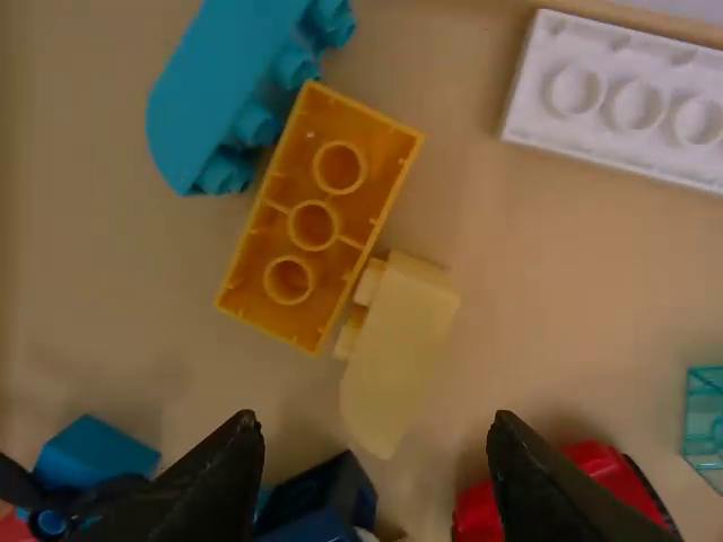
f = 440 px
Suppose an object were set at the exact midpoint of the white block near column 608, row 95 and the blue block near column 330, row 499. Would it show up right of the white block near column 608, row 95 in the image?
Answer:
No.
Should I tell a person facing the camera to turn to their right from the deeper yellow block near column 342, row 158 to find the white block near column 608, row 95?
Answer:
No.
